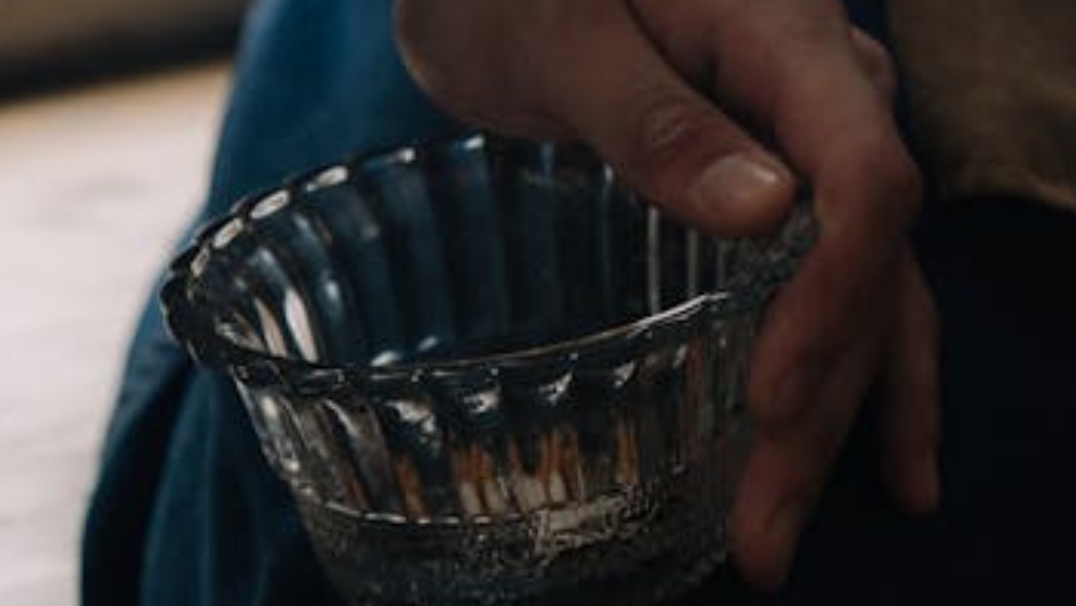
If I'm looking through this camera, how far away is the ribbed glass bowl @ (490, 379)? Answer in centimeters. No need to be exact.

about 105 centimeters

